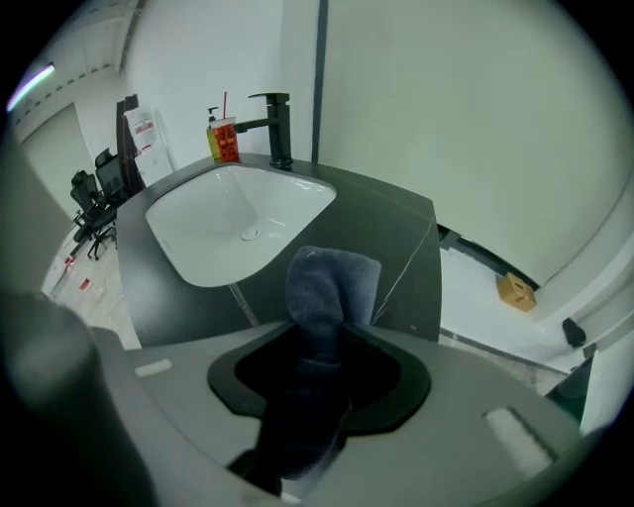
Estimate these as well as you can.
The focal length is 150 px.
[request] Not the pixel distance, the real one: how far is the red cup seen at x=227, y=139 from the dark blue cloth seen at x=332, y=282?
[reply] About 52.9 cm apart.
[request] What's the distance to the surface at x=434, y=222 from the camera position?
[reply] Maybe 22.2 cm.
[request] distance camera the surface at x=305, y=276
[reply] I'd say 10.6 cm.
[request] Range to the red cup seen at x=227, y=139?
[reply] Looks like 35.3 cm.
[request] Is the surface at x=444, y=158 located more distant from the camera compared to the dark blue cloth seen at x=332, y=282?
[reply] yes
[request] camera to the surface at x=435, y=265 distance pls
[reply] The depth is 15.6 cm.
